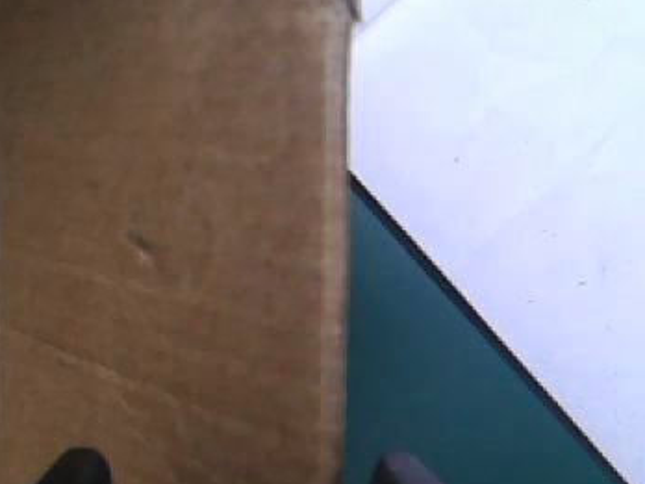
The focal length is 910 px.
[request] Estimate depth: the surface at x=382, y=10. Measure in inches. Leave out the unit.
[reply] 10.5
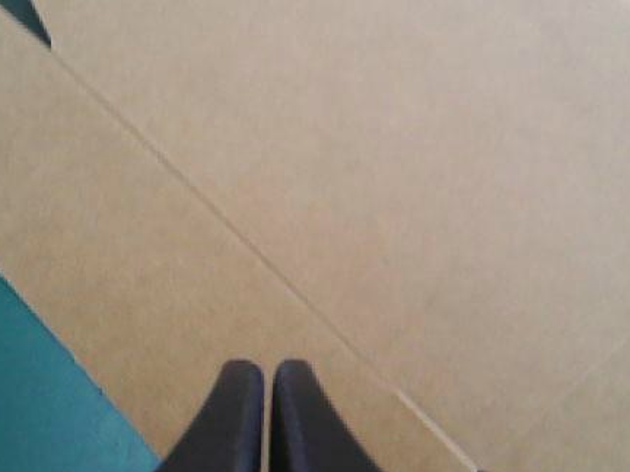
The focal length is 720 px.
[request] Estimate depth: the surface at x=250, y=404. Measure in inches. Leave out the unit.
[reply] 4.0
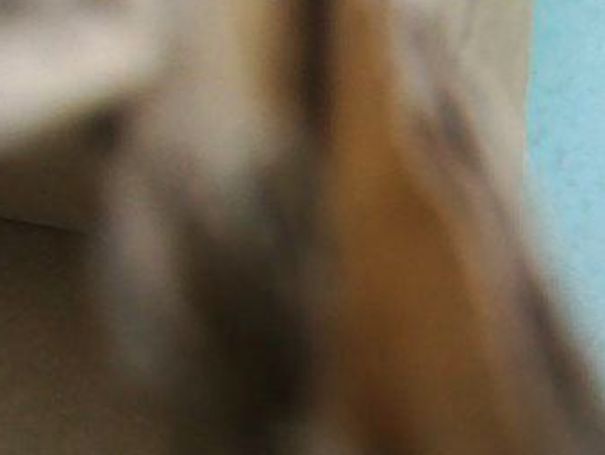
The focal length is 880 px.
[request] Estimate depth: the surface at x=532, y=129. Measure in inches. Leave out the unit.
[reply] 9.4
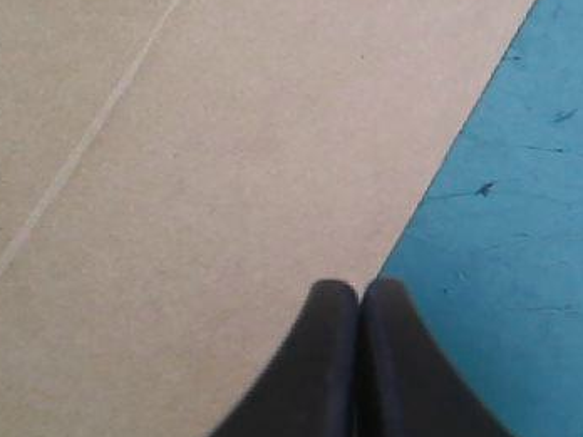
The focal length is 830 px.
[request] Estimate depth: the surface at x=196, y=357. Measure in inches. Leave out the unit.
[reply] 9.9
